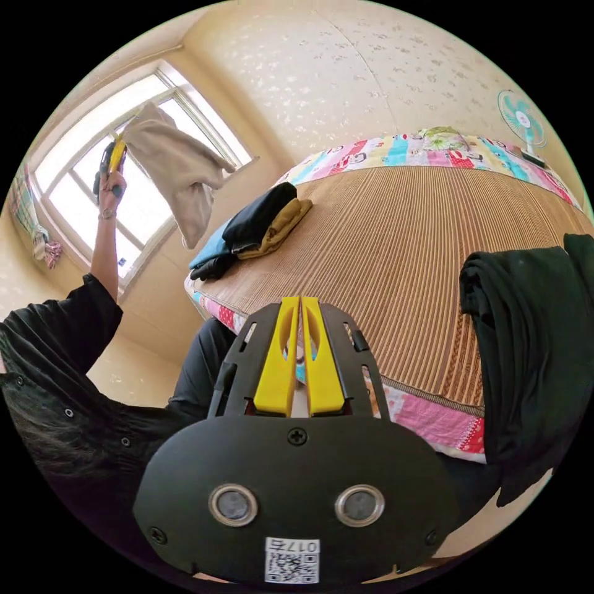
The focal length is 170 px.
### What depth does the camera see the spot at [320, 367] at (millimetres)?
74 millimetres

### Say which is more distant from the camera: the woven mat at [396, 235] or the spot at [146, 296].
The spot at [146, 296]

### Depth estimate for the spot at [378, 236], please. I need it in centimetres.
37 centimetres

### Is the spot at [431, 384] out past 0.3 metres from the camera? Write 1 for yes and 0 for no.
0

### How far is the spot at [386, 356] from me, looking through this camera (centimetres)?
23 centimetres

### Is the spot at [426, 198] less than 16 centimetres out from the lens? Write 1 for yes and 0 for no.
0

